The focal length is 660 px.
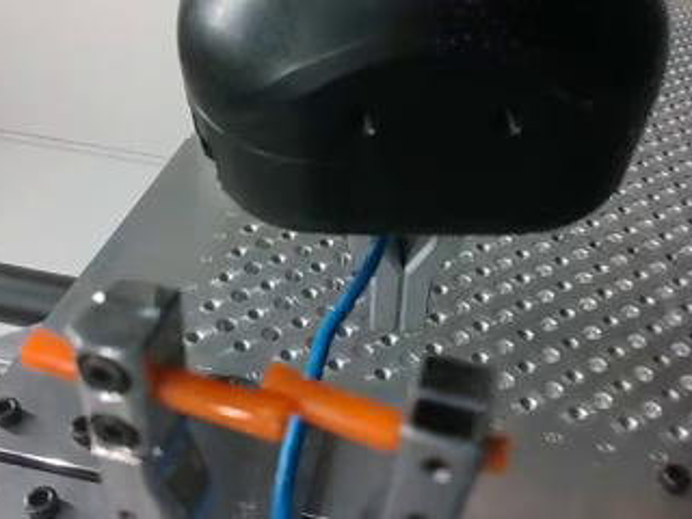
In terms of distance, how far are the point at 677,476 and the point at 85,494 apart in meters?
0.21

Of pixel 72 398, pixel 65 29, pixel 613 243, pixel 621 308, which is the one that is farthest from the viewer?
pixel 65 29

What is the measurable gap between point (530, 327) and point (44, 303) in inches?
9.31

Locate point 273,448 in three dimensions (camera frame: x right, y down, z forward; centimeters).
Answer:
(-2.6, 6.8, 23.3)

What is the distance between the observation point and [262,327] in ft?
0.93

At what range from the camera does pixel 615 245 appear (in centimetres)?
35.7

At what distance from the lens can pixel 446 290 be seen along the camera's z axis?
316 millimetres

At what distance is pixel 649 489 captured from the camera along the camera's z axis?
0.786 feet

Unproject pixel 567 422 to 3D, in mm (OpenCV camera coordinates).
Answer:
(88, 65, 260)

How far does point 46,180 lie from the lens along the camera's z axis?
153.2cm

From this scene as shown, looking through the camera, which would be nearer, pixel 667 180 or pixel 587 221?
pixel 587 221

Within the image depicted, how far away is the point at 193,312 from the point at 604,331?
0.613ft

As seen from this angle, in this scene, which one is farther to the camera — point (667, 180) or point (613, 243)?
point (667, 180)

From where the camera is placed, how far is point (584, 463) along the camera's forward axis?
0.25 m

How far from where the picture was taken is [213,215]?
344mm

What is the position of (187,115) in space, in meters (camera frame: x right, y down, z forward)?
(-0.365, -0.330, 1.522)

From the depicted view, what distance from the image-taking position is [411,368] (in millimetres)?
274

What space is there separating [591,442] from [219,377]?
147 mm

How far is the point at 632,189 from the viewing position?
40.4cm

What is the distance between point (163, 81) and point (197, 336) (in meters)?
1.32

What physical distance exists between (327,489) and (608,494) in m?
0.10

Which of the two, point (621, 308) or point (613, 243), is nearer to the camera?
point (621, 308)

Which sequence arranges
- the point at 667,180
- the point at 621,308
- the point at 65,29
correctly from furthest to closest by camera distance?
1. the point at 65,29
2. the point at 667,180
3. the point at 621,308
